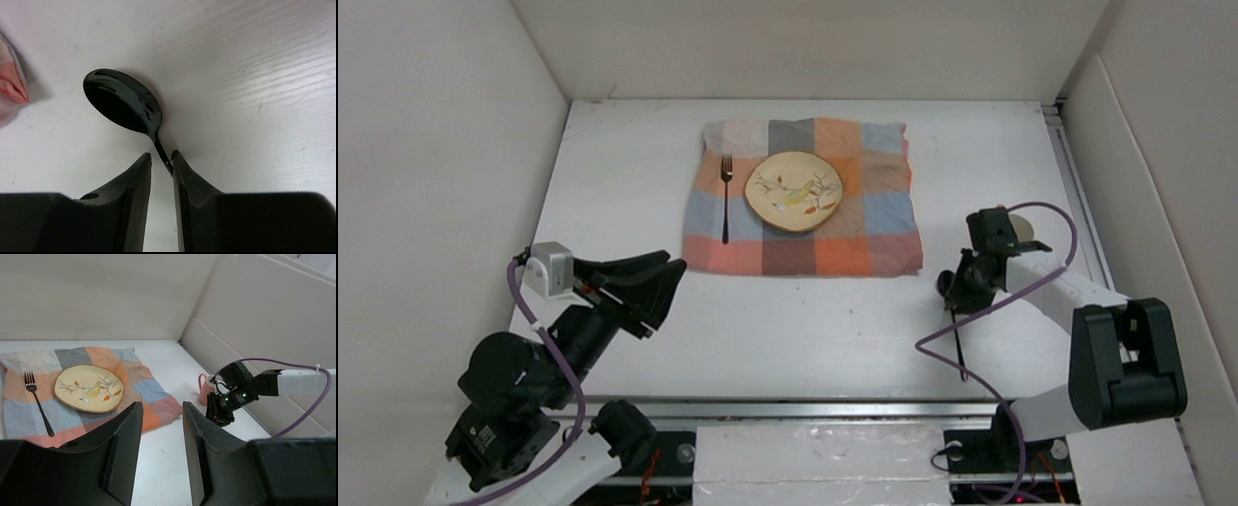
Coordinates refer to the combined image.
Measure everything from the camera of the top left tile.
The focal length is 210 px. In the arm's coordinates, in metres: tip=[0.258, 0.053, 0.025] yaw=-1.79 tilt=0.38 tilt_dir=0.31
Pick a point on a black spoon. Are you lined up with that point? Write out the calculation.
Black spoon: pixel (123, 108)
Going straight down, the gripper lands at: (161, 154)
Error right in the picture ≈ -0.019 m
Error up in the picture ≈ 0.042 m
Picture right, in the arm's axes = (cos(yaw), sin(yaw)) = (cos(-1.79), sin(-1.79)) = (-0.217, -0.976)
Picture up, in the arm's axes = (-sin(yaw), cos(yaw)) = (0.976, -0.217)
Move = error right * picture right + error up * picture up = -0.019 * (-0.217, -0.976) + 0.042 * (0.976, -0.217) = (0.045, 0.009) m
Goal = tip + move = (0.258, 0.053) + (0.045, 0.009) = (0.303, 0.062) m
Distance to move = sqrt(0.045^2 + 0.009^2) = 0.046 m
Lined up (within 0.02 m)? 0.046 >= 0.02, so no
